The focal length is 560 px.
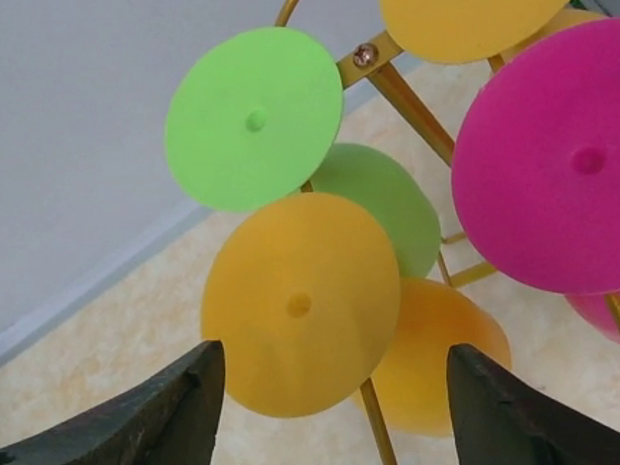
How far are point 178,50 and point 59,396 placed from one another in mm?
464

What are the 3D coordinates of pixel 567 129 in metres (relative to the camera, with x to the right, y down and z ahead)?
(0.070, -0.028, 0.150)

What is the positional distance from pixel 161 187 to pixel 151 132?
0.088 m

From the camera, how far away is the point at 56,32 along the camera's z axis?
0.480 meters

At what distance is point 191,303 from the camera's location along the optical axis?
65.6 cm

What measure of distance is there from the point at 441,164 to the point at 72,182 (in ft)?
1.264

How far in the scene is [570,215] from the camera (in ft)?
0.470

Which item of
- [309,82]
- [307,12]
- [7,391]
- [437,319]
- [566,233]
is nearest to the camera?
[566,233]

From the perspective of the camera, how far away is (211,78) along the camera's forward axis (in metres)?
0.230

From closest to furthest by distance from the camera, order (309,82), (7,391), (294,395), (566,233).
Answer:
1. (566,233)
2. (294,395)
3. (309,82)
4. (7,391)

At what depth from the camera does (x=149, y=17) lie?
497mm

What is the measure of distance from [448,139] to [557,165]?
11.2 cm

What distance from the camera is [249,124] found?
0.721 feet

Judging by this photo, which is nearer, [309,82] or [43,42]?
[309,82]

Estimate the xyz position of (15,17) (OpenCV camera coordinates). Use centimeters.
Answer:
(-22.5, -16.4, 46.0)

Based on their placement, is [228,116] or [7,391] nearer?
[228,116]

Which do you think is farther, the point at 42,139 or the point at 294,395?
the point at 42,139

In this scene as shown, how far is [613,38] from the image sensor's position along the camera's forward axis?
0.148 meters

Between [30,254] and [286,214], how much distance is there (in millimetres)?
590

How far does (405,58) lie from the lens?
0.608 meters

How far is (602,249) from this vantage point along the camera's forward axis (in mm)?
136

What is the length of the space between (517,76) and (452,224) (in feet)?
1.218

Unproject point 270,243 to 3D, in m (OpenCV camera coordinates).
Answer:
(-0.013, 0.004, 0.196)
